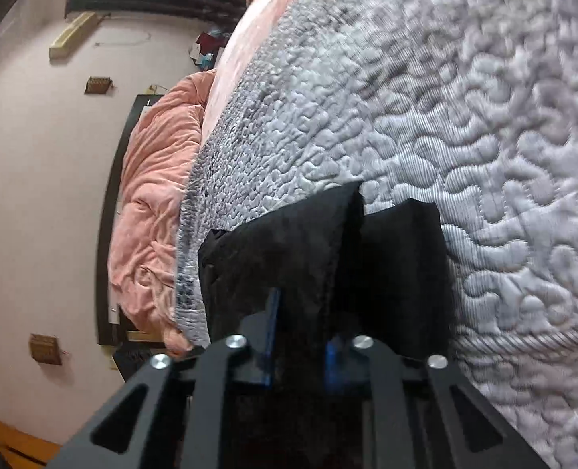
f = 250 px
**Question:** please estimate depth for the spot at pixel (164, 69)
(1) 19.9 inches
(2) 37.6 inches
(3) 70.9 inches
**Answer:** 3

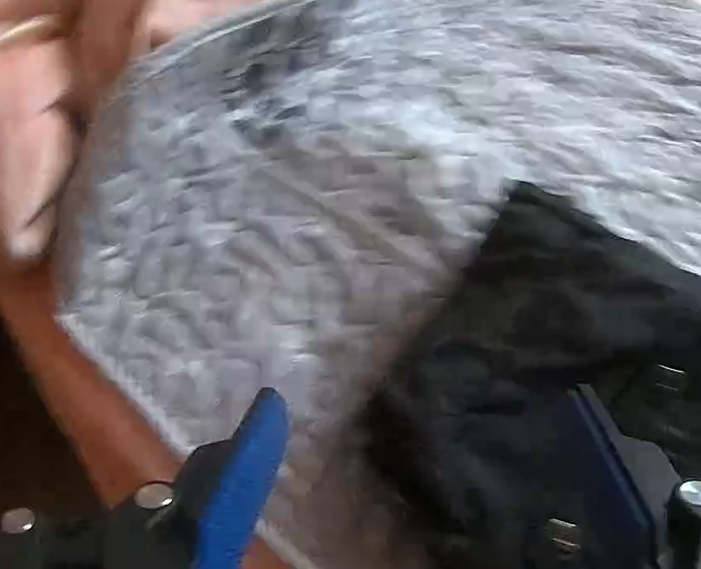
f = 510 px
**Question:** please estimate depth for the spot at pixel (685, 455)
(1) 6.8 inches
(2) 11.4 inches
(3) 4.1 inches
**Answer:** 1

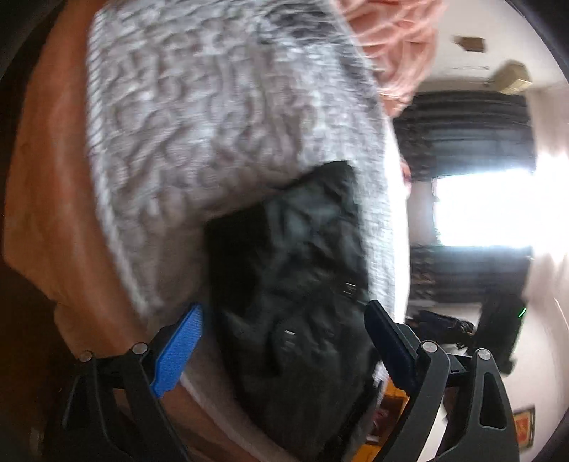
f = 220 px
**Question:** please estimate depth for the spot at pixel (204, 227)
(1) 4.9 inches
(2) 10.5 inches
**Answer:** 1

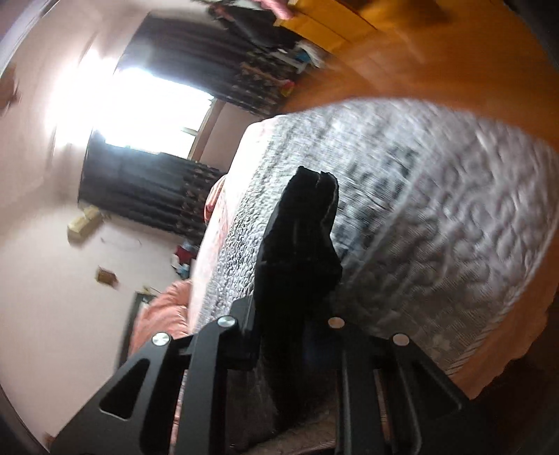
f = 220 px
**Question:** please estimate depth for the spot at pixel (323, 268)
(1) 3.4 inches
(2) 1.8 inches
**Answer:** 1

